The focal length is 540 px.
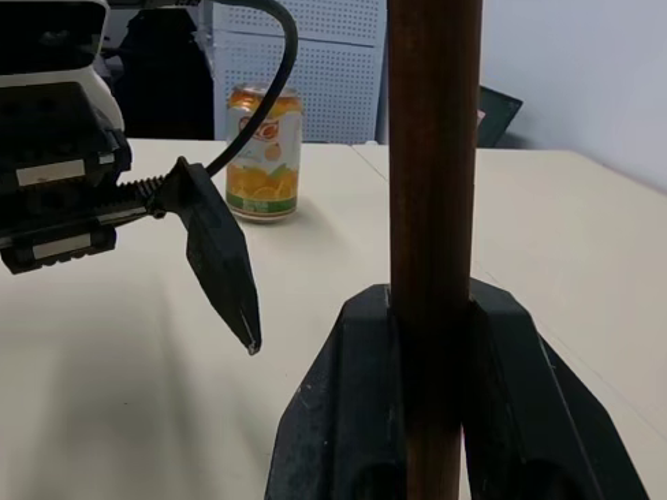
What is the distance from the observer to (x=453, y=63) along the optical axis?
0.07 metres

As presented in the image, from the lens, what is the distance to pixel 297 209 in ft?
1.66

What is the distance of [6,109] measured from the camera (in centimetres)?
15.8

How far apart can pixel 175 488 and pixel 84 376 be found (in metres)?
0.09

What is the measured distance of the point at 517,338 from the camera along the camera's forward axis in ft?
0.24

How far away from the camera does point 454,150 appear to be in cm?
7.2

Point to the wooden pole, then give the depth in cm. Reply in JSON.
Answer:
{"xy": [435, 127], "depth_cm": 7.1}

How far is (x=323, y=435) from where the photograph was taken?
0.207 feet

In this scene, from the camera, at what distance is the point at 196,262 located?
0.607 feet

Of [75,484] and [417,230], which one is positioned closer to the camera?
[417,230]

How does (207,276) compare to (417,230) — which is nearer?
(417,230)

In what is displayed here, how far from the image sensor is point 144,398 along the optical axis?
27.2 cm

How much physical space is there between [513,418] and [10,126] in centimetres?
15.8

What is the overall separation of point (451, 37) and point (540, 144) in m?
0.90

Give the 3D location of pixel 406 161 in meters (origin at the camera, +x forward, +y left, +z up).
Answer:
(0.073, -0.010, 0.012)

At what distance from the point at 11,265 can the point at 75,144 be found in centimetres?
5.5

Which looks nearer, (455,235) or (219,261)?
(455,235)

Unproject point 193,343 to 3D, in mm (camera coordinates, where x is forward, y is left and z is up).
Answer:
(314, 79, -54)
